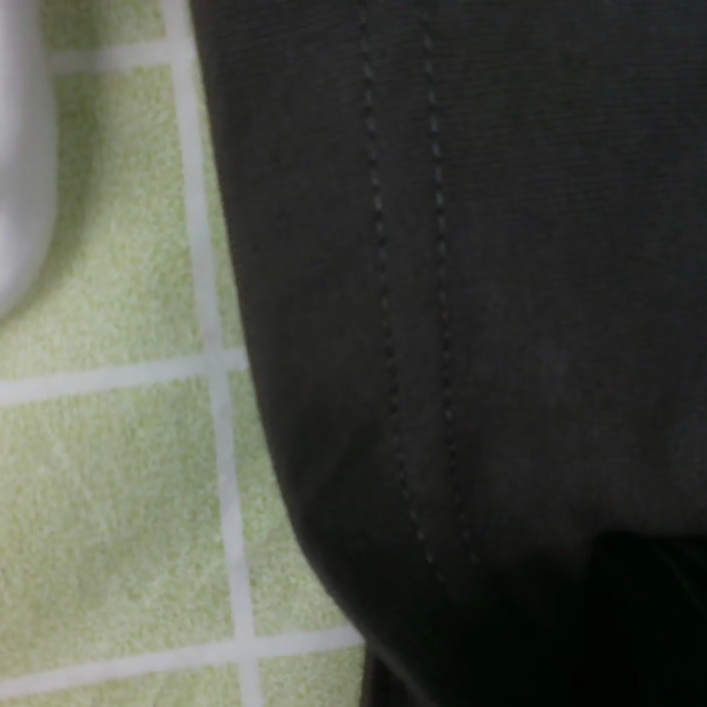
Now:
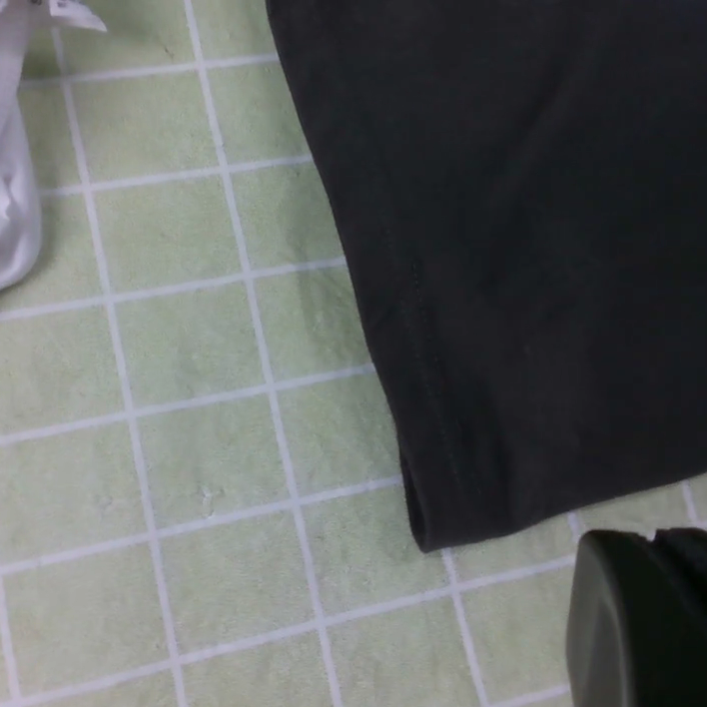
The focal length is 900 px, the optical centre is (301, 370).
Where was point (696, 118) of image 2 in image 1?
out of view
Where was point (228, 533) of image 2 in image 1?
out of view
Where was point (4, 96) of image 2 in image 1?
out of view
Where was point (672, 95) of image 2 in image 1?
out of view
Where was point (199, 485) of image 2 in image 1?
out of view
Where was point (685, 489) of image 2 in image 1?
out of view
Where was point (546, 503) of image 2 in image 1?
out of view
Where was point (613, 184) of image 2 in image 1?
out of view
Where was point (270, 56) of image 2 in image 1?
out of view
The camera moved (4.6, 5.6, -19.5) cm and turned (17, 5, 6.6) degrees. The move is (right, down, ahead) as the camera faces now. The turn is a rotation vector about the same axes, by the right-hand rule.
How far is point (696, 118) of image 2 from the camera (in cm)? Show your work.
Same point in image 1: out of view, so can't triangulate
Depth ~ 34.6 cm
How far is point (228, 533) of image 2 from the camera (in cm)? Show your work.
Same point in image 1: out of view, so can't triangulate
Depth ~ 29.3 cm
